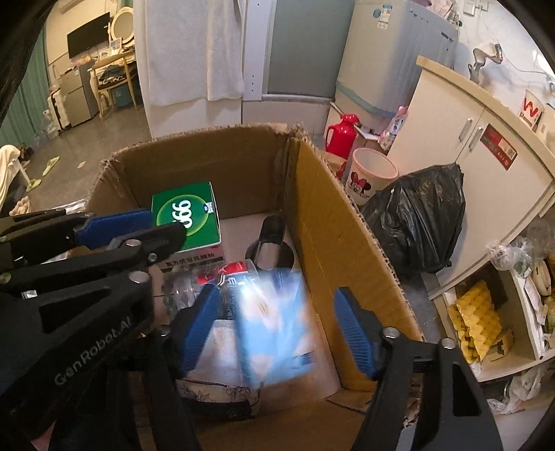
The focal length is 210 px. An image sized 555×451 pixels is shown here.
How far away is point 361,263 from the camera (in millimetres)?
147

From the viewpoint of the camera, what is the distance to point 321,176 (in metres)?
0.186

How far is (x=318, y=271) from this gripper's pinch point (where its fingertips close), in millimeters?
109

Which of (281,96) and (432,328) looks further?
(281,96)

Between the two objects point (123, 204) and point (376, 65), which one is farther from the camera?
point (376, 65)

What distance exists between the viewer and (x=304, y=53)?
92.4cm

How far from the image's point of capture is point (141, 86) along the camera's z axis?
32.06 inches

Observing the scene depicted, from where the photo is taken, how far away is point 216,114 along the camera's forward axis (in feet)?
3.683

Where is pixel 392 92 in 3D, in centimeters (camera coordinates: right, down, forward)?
(53.2, -64.8, 72.3)

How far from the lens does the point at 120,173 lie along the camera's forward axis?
0.184 meters

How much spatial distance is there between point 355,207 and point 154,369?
157mm

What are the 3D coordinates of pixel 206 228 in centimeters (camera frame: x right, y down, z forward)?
(-7.1, -0.4, 20.7)

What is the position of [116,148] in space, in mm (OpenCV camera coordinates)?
(-1228, -644, 1195)

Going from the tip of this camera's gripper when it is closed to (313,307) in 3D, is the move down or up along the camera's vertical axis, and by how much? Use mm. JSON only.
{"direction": "down", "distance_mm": 54}

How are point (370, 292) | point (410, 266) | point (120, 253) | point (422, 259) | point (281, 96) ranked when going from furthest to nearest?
point (281, 96) > point (410, 266) > point (422, 259) > point (370, 292) > point (120, 253)

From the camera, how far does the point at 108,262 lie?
0.208 ft

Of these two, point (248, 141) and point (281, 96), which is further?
point (281, 96)

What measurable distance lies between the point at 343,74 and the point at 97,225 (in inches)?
53.85

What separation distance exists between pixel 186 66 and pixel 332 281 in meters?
1.220

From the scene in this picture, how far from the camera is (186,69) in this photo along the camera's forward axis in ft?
2.668

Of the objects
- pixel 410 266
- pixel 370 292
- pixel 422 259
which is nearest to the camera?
pixel 370 292

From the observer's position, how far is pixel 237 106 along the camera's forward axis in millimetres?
1118

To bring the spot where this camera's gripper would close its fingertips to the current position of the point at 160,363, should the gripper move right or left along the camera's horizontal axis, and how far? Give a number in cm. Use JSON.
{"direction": "left", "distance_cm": 4.0}

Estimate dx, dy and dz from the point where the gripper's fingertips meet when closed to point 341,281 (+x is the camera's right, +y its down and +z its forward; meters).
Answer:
(0.056, 0.007, 0.052)

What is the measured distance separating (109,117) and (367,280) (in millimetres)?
2762

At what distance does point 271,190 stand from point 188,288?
0.164 metres

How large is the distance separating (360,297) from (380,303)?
2.5cm
